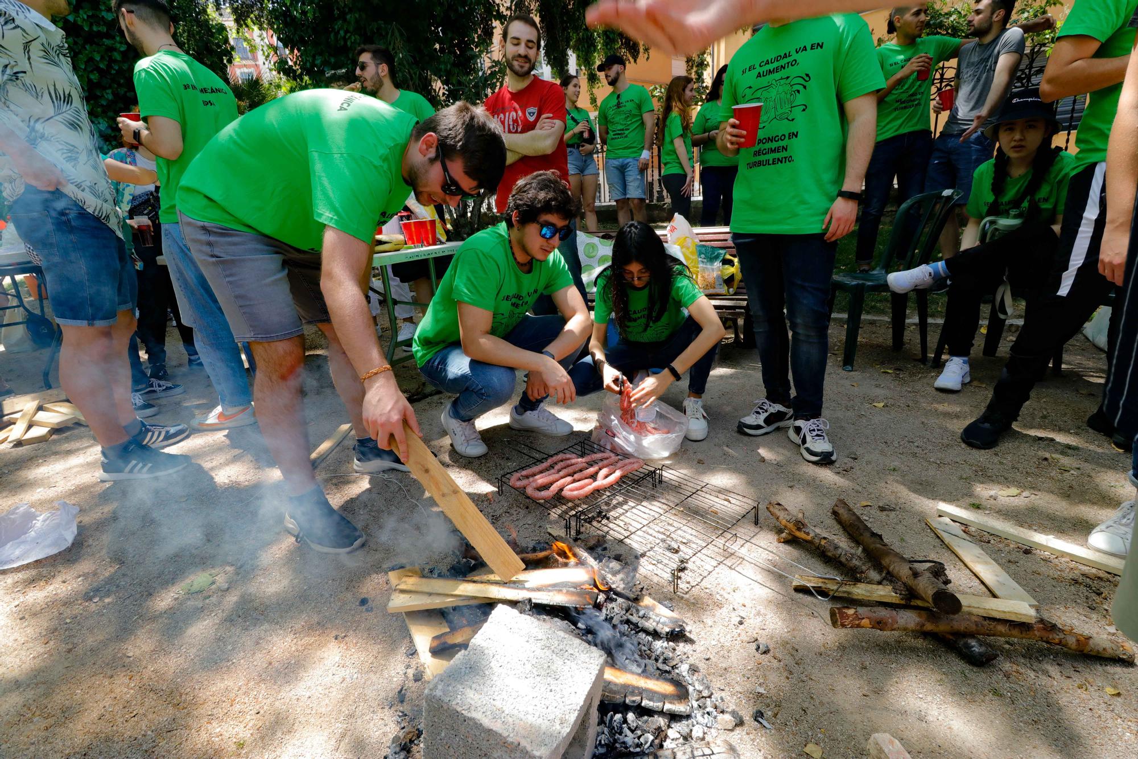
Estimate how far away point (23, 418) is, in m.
4.062
